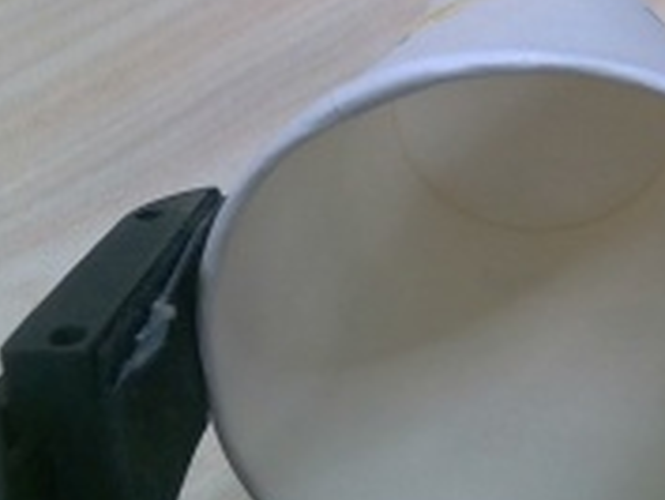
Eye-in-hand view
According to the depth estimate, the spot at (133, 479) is 7.4 cm from the camera.
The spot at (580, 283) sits 12.4 cm from the camera.
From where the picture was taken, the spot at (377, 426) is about 9.7 cm away.
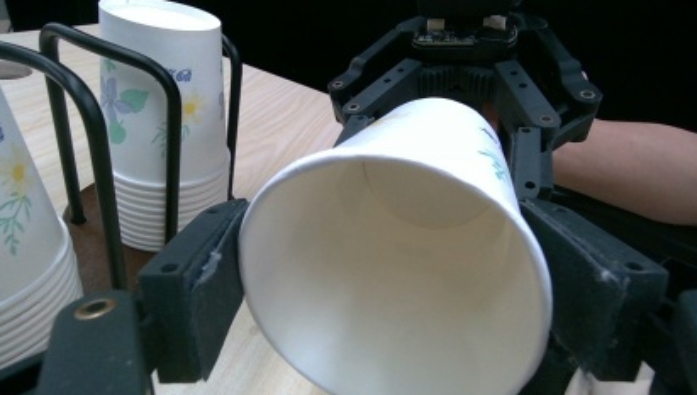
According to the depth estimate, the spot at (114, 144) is 18.2 cm from the camera.
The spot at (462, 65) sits 17.4 cm from the camera.
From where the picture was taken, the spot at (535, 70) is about 16.8 cm away.
